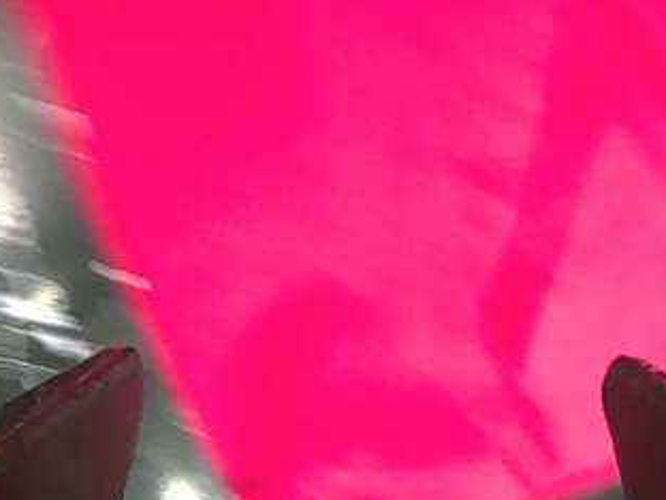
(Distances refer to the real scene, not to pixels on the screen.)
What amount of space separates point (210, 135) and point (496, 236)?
111mm

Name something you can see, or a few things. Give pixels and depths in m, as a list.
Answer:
- pink t-shirt [383,86]: 0.270 m

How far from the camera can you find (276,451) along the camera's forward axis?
0.318 m

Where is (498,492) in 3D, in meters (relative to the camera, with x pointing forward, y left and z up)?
(0.367, -0.074, -0.109)

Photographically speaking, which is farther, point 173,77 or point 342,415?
point 342,415

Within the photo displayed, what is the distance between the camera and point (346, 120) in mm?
273

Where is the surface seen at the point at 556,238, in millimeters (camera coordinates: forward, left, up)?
(315, -86, 5)

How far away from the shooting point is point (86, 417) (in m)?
0.119

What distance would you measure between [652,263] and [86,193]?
0.735 feet

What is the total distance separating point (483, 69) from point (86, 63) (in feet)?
0.413

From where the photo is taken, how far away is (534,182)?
302 millimetres

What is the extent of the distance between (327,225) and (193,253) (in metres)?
0.046

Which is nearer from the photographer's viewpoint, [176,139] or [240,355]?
[176,139]

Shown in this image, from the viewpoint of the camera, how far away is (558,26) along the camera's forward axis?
0.279 metres

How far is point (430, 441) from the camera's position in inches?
13.31

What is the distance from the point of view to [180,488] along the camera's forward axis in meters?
0.331

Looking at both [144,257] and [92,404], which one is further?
[144,257]

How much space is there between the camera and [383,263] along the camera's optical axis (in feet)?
0.978
